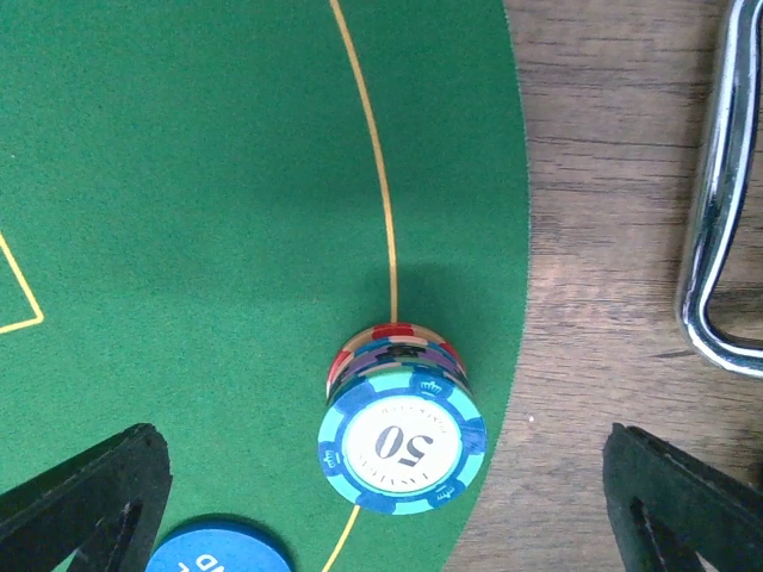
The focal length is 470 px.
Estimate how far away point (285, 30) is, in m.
0.107
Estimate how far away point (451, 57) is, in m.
0.110
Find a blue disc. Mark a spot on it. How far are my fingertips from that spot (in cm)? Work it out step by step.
Where the fingertips would meet: pixel (387, 453), depth ~ 9.5 cm
Blue disc: pixel (403, 431), depth ~ 10.8 cm
Ahead = object depth - fingertip depth = 10.8 - 9.5 = 1.3 cm
Right of the fingertips ~ 0.4 cm
Down from the fingertips ~ -0.1 cm
Distance = sqrt(ahead**2 + right**2 + down**2) = sqrt(1.3**2 + 0.4**2 + (-0.1)**2) = 1.4 cm
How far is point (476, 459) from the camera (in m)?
0.110
